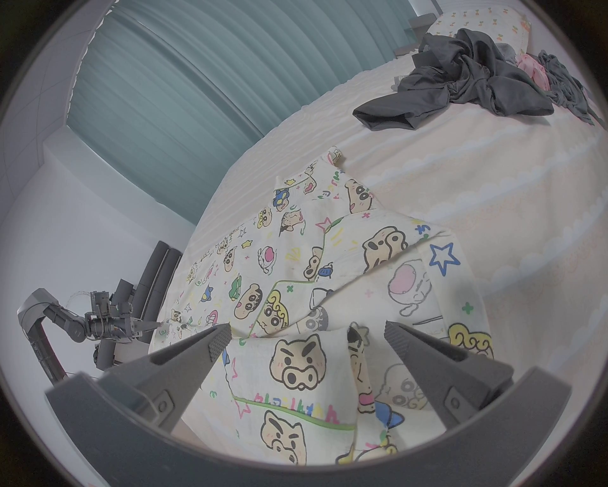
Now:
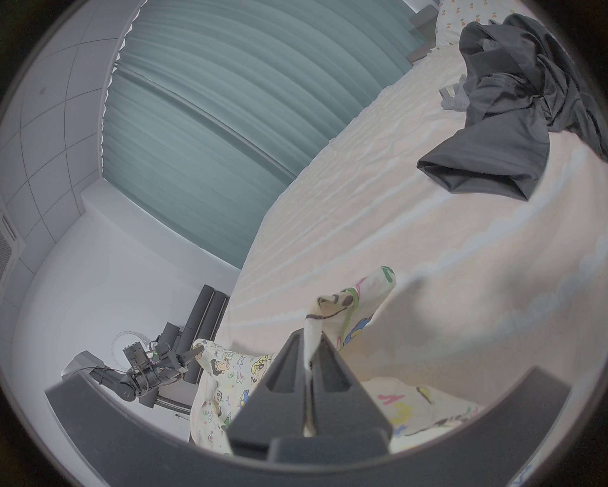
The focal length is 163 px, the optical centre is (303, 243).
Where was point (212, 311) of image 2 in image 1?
[166, 269]
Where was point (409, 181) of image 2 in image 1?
[351, 128]
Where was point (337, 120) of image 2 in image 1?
[314, 91]
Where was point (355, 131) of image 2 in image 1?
[326, 100]
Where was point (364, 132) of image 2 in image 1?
[332, 101]
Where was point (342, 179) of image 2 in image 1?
[306, 131]
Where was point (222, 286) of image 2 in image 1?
[177, 243]
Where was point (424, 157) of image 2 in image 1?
[357, 108]
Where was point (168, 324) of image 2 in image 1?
[121, 281]
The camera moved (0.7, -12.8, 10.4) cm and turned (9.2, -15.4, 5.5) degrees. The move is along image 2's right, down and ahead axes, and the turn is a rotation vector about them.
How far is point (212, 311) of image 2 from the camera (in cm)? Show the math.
Match in image 1: (166, 269)
Lens distortion: too large to triangulate
Depth by eye ≈ 179.7 cm
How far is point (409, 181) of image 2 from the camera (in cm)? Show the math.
Match in image 1: (351, 128)
Lens distortion: too large to triangulate
Depth by eye ≈ 21.1 cm
